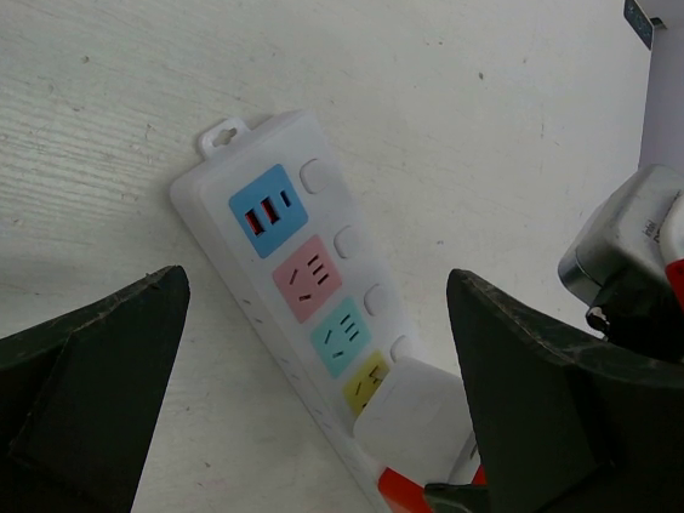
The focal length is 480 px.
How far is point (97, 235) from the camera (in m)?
0.204
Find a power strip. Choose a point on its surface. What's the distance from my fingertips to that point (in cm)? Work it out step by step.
Where the fingertips would meet: at (315, 280), depth ≈ 14.9 cm
Power strip: at (271, 210), depth ≈ 22.4 cm
Ahead = object depth - fingertip depth = 22.4 - 14.9 = 7.5 cm
Right of the fingertips ≈ -2.4 cm
Down from the fingertips ≈ -2.4 cm
Distance = √(ahead² + right² + down²) = √(7.5² + (-2.4)² + (-2.4)²) = 8.2 cm
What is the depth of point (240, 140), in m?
0.235
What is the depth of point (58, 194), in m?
0.194
